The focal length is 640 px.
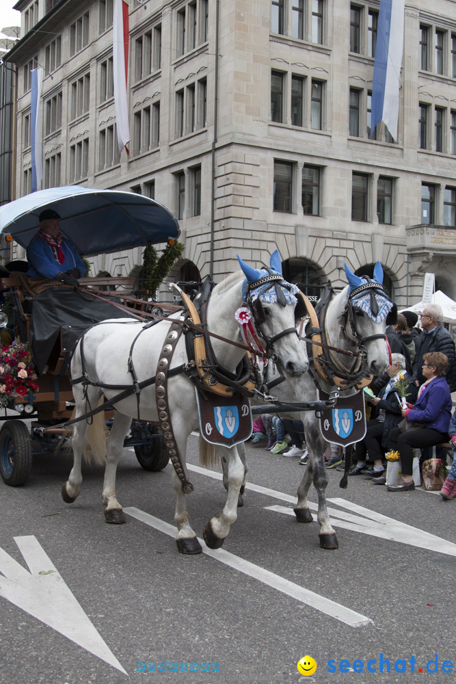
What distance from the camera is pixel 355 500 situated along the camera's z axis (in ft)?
21.2

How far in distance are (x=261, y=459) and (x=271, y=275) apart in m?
5.02

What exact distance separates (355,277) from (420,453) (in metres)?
3.15

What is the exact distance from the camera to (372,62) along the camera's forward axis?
2556 centimetres

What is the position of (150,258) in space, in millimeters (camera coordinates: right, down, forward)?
(-1037, -1105, 8469)

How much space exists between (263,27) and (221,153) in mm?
4788

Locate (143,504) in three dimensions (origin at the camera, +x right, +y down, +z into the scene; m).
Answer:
(-0.81, 1.54, 6.05)

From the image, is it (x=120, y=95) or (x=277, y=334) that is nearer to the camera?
(x=277, y=334)

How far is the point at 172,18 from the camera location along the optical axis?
1032 inches

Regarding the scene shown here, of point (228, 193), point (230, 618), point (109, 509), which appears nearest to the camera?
point (230, 618)

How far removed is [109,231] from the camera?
823cm

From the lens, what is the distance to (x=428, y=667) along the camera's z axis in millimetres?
3076

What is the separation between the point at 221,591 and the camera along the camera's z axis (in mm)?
3975

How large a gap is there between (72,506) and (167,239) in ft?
11.5

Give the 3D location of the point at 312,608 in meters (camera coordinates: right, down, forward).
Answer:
(0.49, 1.55, 3.71)

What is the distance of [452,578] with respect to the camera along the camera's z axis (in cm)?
426

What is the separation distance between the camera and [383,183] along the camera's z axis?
26.2m

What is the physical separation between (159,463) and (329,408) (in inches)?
115

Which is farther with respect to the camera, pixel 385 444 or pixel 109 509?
pixel 385 444

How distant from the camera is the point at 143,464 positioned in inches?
296

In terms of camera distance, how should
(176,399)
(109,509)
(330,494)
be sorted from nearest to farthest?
(176,399)
(109,509)
(330,494)

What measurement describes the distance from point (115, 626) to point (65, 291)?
4.05 metres

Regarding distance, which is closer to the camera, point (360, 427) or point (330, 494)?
point (360, 427)
